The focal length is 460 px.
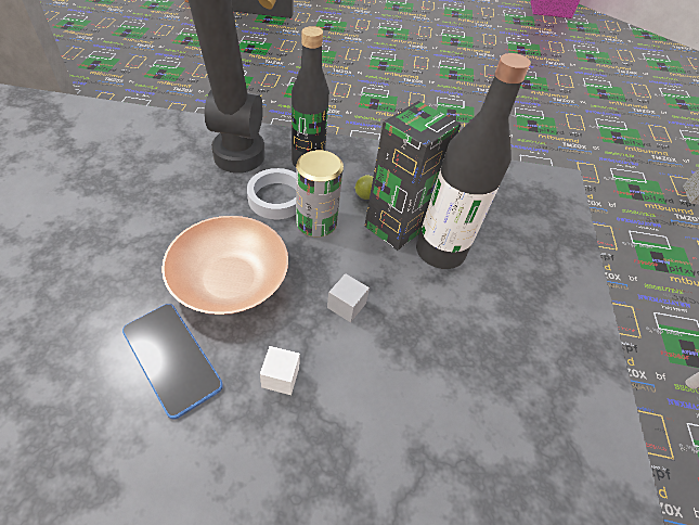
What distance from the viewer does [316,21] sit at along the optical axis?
2544 mm

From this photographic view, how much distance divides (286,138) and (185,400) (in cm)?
53.2

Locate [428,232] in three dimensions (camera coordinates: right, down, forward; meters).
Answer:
(0.111, -0.042, 0.668)

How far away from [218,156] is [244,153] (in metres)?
0.046

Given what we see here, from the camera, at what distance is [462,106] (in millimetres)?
2108

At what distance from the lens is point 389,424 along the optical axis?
544mm

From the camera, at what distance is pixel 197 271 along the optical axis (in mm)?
646

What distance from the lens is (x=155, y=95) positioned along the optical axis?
1.979 meters

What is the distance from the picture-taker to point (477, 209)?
607 mm

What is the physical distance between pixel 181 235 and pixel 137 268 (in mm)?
85

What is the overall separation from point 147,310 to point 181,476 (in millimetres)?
227

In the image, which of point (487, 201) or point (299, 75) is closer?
point (487, 201)

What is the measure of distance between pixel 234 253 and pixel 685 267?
61.74 inches

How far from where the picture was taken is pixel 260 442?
513 millimetres

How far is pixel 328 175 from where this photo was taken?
0.625 metres

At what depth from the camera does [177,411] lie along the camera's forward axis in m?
0.515

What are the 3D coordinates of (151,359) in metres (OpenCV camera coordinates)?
(-0.248, 0.122, 0.551)

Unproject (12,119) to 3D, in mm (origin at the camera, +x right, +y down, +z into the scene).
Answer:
(-659, -280, 832)

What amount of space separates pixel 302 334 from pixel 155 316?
19.9cm
